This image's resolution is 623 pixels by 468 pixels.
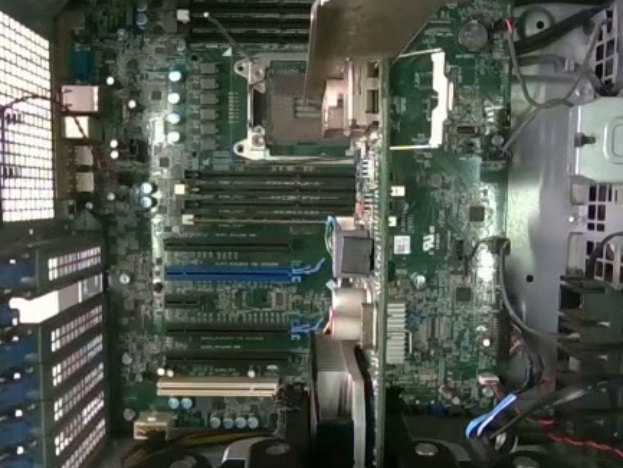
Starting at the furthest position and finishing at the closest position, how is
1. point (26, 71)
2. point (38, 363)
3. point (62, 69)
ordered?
point (62, 69) → point (26, 71) → point (38, 363)

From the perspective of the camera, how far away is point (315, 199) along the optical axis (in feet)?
1.31

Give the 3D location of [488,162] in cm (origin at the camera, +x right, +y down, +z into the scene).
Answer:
(12.5, -5.1, 40.2)

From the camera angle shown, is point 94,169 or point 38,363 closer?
point 38,363

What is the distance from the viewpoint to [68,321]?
33.5 centimetres

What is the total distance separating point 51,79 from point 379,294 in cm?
30.9

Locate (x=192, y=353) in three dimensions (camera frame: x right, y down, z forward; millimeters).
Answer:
(-86, 86, 406)

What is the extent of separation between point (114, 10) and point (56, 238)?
6.56 inches

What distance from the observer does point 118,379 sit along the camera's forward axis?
1.339 feet

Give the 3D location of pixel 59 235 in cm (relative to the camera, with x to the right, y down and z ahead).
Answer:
(-15.7, 0.1, 35.1)

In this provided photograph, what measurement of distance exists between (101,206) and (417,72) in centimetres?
24.1

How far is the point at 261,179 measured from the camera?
1.306ft

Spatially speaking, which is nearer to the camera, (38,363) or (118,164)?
(38,363)

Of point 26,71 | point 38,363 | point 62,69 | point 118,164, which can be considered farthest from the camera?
point 118,164

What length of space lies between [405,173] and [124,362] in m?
0.24

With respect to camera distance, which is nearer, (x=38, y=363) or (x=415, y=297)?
(x=38, y=363)

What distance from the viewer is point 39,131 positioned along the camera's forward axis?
1.121 ft

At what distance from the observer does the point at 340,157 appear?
399 millimetres

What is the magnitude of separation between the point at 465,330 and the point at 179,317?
8.15 inches

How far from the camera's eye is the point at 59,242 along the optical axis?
329mm

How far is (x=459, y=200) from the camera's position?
0.40 m

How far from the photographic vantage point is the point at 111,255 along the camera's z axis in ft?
1.32

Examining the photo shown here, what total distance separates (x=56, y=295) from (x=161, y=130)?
138 millimetres
